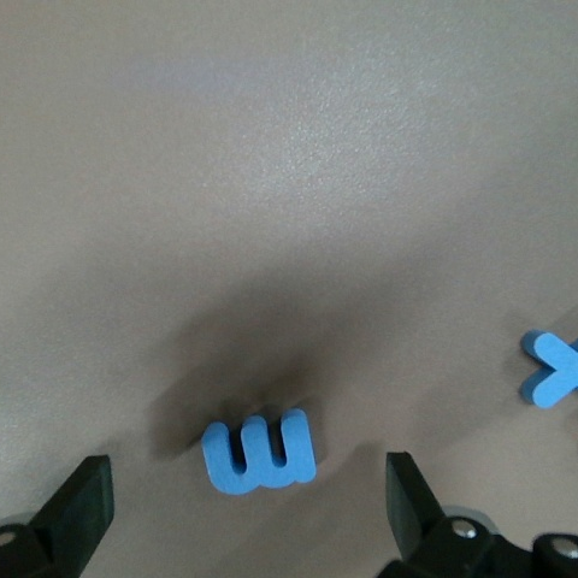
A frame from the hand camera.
- What lateral and vertical jog brings the TCP onto the line toward the blue plus near [576, 364]? Give it in centimeters. No need to be exact. Use signs: + is right and up.
= [+11, +4]
